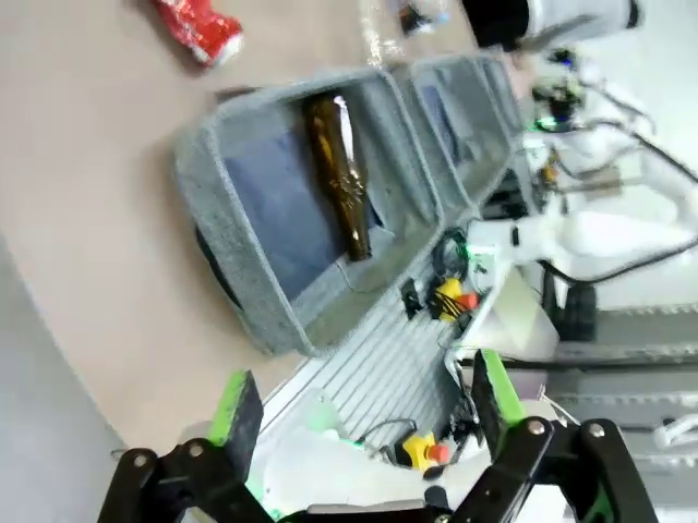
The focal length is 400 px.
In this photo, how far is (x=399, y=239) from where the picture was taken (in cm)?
52.0

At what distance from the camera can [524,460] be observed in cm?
7.6

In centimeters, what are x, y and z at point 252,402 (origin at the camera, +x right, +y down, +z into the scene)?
(-3.1, 4.4, 12.1)

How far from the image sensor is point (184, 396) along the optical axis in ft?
0.993

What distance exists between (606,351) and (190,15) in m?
3.663

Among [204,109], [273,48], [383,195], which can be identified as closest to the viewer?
[204,109]

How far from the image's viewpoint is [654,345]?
2577 mm

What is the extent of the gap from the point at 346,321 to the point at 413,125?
0.286 m

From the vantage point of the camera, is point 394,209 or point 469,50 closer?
point 394,209

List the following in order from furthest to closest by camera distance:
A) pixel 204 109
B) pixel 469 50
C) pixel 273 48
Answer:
1. pixel 469 50
2. pixel 273 48
3. pixel 204 109

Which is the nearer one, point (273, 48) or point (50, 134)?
point (50, 134)

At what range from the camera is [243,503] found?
7.2 centimetres

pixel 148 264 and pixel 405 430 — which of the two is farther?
pixel 405 430

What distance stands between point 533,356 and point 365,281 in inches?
37.71

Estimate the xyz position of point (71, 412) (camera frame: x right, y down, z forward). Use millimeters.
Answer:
(-717, 375, 796)

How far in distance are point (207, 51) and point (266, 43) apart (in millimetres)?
123

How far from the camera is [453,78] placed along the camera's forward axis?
0.700 metres

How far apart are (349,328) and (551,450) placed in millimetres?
286

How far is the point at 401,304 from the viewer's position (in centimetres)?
81.4

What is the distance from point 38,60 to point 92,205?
5.12 inches

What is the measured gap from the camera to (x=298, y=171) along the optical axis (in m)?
0.419

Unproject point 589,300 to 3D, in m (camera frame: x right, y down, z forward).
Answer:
(1.792, 0.245, 2.570)

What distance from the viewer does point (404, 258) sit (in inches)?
18.44
